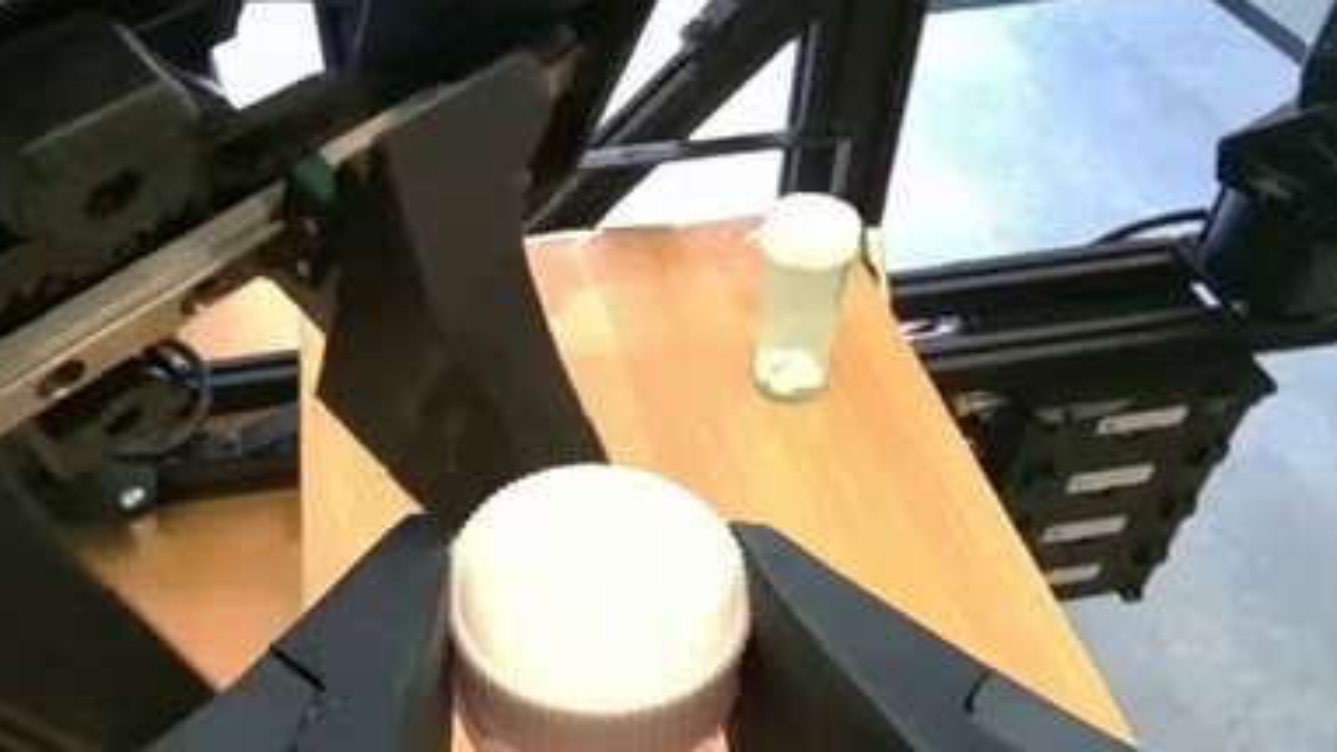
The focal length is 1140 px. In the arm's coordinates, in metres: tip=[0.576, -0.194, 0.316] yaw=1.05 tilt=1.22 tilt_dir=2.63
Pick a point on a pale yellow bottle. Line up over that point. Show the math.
Pale yellow bottle: pixel (806, 302)
Going straight down, the gripper lands at: (608, 582)
Error right in the image ≈ 0.073 m
Error up in the image ≈ 0.193 m
Image right, in the arm's axes = (cos(yaw), sin(yaw)) = (cos(1.05), sin(1.05)) = (0.498, 0.867)
Image up, in the arm's axes = (-sin(yaw), cos(yaw)) = (-0.867, 0.498)
Move = error right · image right + error up · image up = 0.073 · (0.498, 0.867) + 0.193 · (-0.867, 0.498) = (-0.131, 0.159) m
New position = tip + move = (0.576, -0.194) + (-0.131, 0.159) = (0.445, -0.035) m
Length of the move = √((-0.131)² + 0.159²) = 0.206 m
Lined up before the move (within 0.02 m)? 0.206 ≥ 0.02, so no
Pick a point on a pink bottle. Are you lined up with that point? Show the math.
Pink bottle: pixel (593, 662)
Going straight down, the gripper lands at: (608, 582)
Error right in the image ≈ -0.002 m
Error up in the image ≈ -0.016 m
Image right, in the arm's axes = (cos(yaw), sin(yaw)) = (cos(1.05), sin(1.05)) = (0.498, 0.867)
Image up, in the arm's axes = (-sin(yaw), cos(yaw)) = (-0.867, 0.498)
Move = error right · image right + error up · image up = -0.002 · (0.498, 0.867) + (-0.016) · (-0.867, 0.498) = (0.013, -0.010) m
New position = tip + move = (0.576, -0.194) + (0.013, -0.010) = (0.589, -0.204) m
Length of the move = √(0.013² + (-0.010)²) = 0.016 m
Lined up (within 0.02 m)? 0.016 < 0.02, so yes
